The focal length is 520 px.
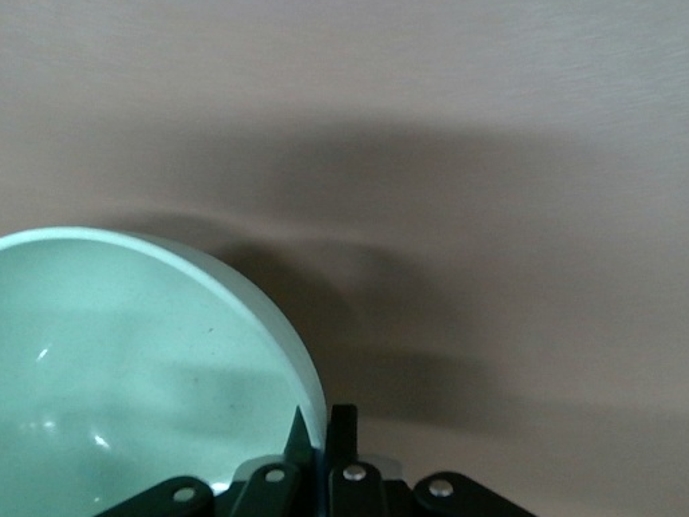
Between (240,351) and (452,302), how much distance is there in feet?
0.241

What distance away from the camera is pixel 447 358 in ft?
0.592

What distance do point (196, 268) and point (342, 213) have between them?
0.062m

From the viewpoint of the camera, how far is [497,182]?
0.531 ft

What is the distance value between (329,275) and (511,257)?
6.2 centimetres

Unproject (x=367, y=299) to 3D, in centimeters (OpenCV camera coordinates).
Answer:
(0.8, 1.4, 18.2)

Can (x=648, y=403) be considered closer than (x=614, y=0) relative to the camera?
No

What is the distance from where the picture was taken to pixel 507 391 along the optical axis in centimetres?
17.8

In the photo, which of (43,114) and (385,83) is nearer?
(385,83)

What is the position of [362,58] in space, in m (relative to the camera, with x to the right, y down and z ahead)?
(0.006, -0.064, 0.163)

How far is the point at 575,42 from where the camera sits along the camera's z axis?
146mm

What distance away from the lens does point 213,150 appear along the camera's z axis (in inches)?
7.25

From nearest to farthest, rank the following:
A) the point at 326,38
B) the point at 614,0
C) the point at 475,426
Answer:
the point at 614,0, the point at 326,38, the point at 475,426

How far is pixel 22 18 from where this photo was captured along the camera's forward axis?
191 mm

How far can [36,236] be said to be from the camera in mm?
131

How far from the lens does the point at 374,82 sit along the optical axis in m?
0.164

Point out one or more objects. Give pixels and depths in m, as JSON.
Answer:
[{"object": "green bowl", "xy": [90, 387], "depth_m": 0.182}]
